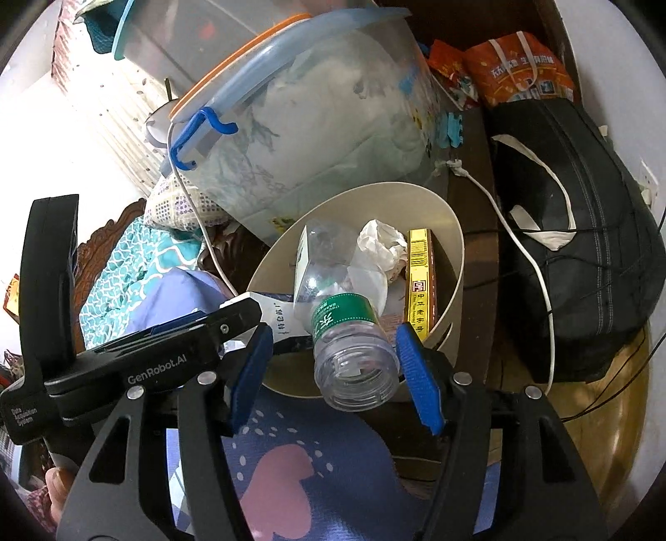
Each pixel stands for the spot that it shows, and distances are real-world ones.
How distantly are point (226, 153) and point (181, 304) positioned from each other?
0.243 meters

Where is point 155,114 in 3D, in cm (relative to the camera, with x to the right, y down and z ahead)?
(-31.6, -27.3, 31.6)

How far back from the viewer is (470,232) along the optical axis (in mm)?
397

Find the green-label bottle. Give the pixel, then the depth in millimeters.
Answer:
(350, 350), 108 millimeters

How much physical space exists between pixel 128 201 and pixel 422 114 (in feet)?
8.381

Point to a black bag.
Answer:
(583, 233)

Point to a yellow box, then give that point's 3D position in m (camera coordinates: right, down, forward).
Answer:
[421, 283], at (0.072, 0.013, 0.199)

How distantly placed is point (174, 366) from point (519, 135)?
67.2cm

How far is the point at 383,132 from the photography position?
0.260 metres

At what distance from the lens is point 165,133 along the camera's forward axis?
13.35 inches

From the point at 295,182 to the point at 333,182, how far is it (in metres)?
0.057

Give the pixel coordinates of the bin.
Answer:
(454, 258)

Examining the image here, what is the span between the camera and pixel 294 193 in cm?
36.6

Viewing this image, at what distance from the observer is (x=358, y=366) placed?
0.105 meters

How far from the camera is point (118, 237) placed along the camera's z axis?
1.670 meters

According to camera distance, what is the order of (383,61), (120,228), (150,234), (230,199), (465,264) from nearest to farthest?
1. (383,61)
2. (465,264)
3. (230,199)
4. (150,234)
5. (120,228)

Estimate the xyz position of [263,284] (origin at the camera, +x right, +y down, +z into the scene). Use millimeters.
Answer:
(-76, 19, 276)

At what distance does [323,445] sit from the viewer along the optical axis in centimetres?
14.3

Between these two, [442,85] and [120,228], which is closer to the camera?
[442,85]

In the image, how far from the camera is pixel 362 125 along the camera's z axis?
0.250m

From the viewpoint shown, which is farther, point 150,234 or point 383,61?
point 150,234
